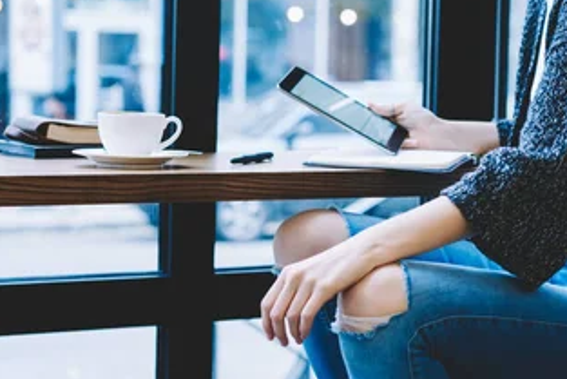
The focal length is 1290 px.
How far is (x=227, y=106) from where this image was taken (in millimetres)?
2249

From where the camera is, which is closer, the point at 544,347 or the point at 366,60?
the point at 544,347

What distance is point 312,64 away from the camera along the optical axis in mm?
2329

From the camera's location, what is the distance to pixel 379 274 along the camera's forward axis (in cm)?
158

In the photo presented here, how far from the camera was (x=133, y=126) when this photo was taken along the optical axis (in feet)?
5.66

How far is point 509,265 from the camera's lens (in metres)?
1.58

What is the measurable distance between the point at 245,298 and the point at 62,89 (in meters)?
0.49

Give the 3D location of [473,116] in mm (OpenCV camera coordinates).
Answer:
(362, -138, 2443)

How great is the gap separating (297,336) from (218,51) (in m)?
0.79

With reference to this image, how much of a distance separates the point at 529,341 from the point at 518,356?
0.08ft

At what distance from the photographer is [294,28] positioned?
2.31m

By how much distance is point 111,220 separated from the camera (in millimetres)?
2197

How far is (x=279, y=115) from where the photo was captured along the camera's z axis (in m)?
2.30

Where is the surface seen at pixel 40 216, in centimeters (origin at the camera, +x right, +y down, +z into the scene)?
(-39, 4, 215)

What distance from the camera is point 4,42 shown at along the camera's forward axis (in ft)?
6.89

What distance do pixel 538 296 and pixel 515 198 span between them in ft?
0.50

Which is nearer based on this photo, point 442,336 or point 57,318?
point 442,336

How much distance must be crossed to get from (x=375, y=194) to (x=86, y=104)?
590mm

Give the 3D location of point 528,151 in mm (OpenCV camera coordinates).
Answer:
(301, -47, 1579)

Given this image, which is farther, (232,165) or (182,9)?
(182,9)

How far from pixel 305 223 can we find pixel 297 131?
1.60ft
